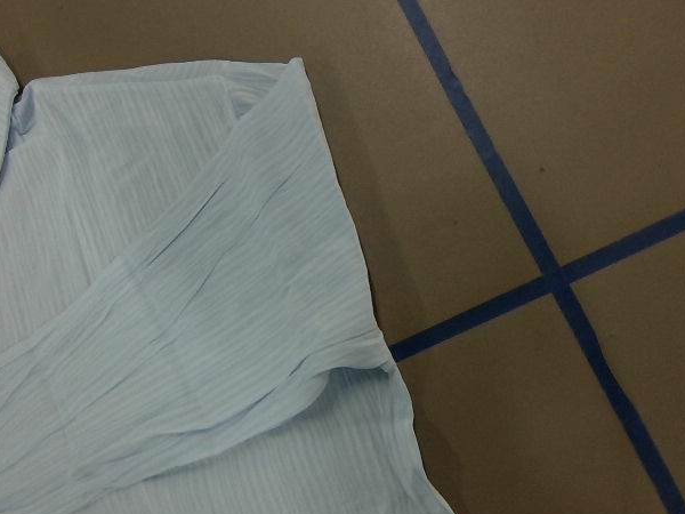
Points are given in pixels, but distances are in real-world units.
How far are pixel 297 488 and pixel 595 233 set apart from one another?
0.713 feet

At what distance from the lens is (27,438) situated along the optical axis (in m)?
0.348

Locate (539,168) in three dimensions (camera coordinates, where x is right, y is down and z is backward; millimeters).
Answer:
(109, -49, -291)

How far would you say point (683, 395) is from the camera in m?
0.264

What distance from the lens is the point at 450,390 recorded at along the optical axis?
291 millimetres

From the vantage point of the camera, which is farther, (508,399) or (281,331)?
(281,331)

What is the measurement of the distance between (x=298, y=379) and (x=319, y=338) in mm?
26

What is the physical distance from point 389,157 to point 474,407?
0.149 meters

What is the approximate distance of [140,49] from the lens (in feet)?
1.179

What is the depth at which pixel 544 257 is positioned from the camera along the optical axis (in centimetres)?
28.6

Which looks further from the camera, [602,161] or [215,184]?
[215,184]

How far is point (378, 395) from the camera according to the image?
0.297 metres

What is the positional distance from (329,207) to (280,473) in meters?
0.156

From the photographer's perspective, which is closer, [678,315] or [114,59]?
[678,315]

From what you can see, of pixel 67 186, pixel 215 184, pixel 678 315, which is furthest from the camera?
pixel 67 186

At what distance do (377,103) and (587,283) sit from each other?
6.17 inches

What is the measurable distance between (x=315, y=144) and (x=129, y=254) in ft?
0.469

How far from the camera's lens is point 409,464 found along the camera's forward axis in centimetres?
28.5

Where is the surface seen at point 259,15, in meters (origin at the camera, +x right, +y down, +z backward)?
(-0.054, -0.156, -0.341)

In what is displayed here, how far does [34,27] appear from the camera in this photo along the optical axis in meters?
0.383

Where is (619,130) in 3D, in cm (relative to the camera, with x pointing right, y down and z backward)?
(14.9, -6.8, -28.3)

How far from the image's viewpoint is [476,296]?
292 millimetres

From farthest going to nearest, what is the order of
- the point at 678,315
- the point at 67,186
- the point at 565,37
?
the point at 67,186 → the point at 565,37 → the point at 678,315
